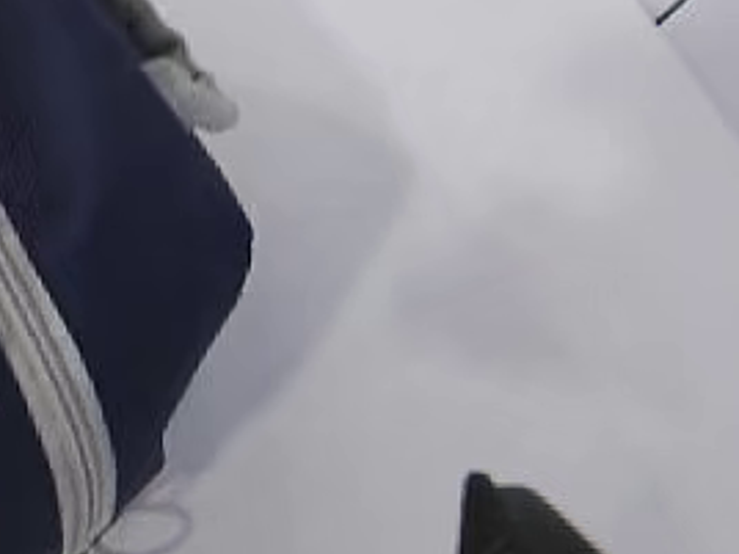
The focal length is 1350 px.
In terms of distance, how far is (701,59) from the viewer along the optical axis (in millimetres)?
651

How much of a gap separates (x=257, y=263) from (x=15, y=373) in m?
0.261

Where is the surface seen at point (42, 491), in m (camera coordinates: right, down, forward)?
(-0.073, 0.048, 0.295)

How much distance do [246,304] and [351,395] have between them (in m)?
0.054

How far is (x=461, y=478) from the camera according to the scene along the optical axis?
0.536 m

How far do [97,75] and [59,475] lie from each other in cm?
8.9

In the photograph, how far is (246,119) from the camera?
562 mm

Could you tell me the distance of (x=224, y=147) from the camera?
0.552 metres

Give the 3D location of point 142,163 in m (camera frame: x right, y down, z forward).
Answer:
(-0.050, -0.025, 0.295)

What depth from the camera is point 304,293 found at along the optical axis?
0.541 metres

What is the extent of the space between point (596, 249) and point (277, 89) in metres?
0.156

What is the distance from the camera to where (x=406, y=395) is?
54.1 cm

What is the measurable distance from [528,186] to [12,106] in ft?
1.146

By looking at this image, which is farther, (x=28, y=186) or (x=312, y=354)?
(x=312, y=354)

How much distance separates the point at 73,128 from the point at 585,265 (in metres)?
0.347

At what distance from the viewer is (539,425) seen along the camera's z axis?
1.832 ft

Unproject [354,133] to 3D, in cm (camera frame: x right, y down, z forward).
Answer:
(-0.7, -6.1, 57.9)

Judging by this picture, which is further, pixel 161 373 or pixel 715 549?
pixel 715 549

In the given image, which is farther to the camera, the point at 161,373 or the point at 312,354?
the point at 312,354

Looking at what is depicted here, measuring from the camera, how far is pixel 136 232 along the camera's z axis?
0.294m

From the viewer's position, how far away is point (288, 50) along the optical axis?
1.910 ft
